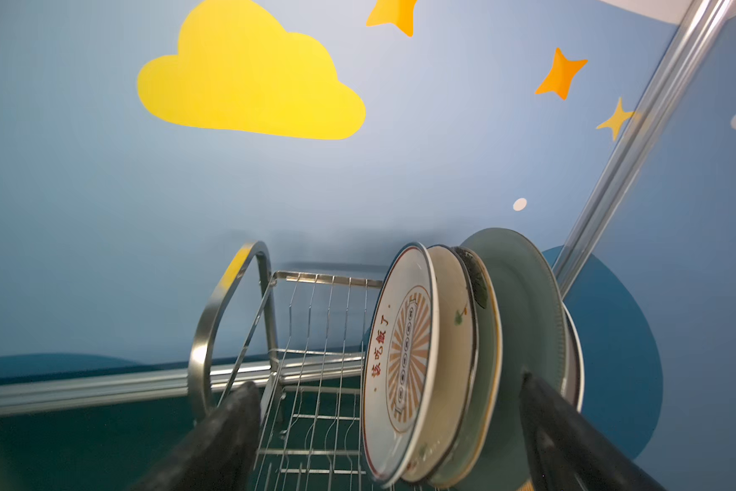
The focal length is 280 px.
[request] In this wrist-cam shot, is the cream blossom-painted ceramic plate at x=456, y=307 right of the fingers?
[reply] yep
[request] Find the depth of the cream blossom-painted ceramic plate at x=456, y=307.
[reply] 9.3 inches
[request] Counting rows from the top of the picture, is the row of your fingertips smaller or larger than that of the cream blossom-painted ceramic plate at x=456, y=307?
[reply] larger
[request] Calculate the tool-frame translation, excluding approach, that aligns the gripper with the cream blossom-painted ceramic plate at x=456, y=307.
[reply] right 2.5 inches and down 2.8 inches
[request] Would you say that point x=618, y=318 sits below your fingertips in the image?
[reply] nope
